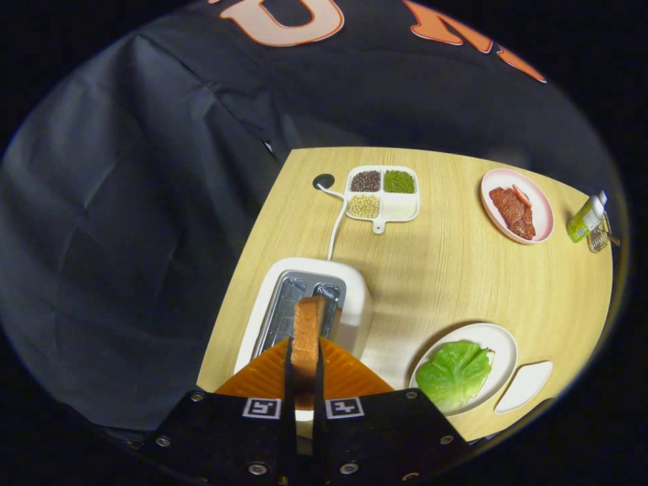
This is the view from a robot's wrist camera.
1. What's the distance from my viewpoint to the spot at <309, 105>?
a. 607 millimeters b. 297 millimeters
a
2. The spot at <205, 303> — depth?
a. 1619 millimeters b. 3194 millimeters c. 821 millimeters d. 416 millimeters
c
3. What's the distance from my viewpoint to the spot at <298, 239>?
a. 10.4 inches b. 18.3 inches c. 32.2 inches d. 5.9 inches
b
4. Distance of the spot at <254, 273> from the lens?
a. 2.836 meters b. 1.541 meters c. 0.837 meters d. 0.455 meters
d
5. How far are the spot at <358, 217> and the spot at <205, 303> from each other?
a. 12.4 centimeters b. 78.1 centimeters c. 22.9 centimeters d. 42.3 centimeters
b
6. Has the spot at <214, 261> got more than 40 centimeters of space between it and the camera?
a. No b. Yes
b
